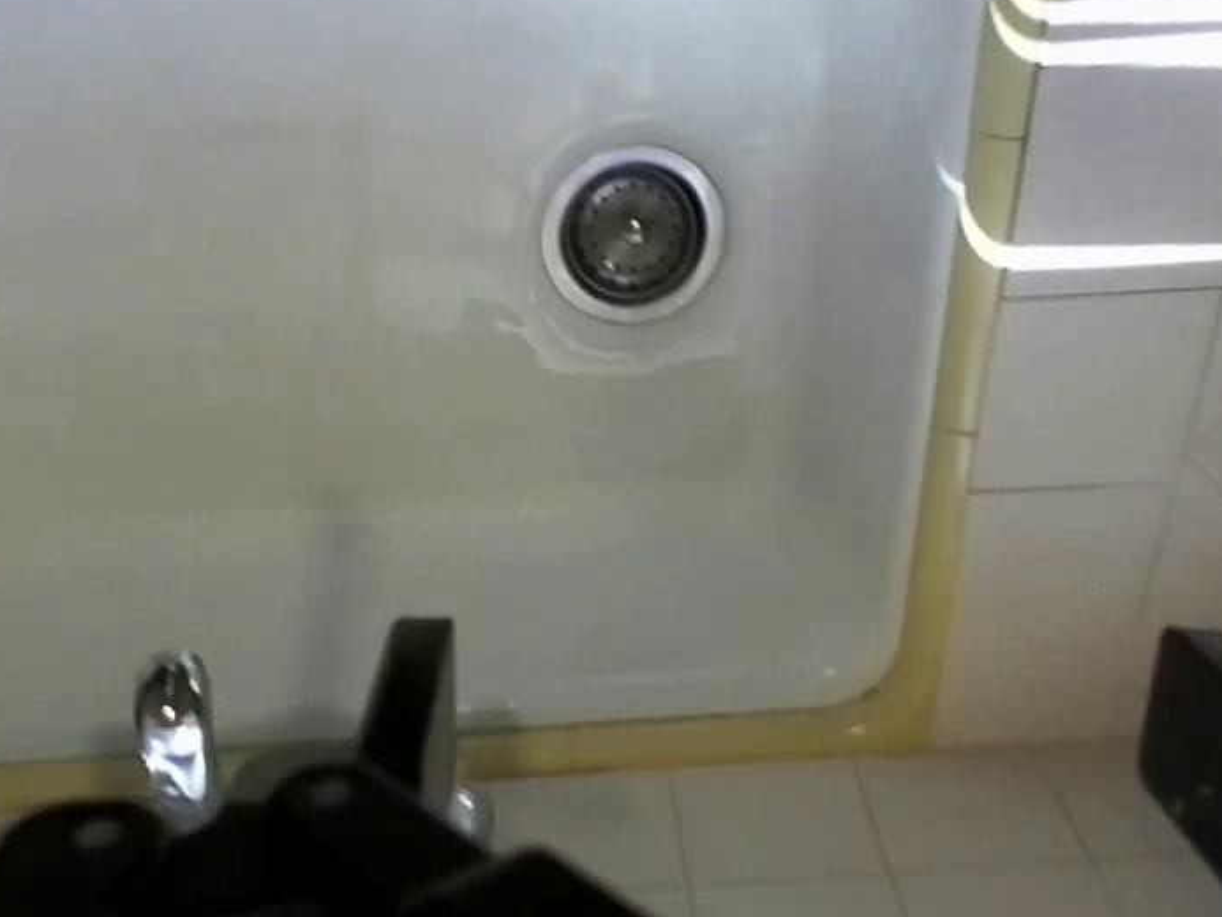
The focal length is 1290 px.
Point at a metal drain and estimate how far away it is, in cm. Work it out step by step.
Pixel: (632, 226)
Edges: (545, 236), (720, 236)
Apparent size = 720 - 545 = 175 px
Physical size ≈ 10.2 cm
Depth = focal length * physical size / apparent size = 1290 * 10.2 / 175 = 75.2 cm
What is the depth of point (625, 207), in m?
0.747
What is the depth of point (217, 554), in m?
0.830
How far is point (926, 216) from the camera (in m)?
0.637
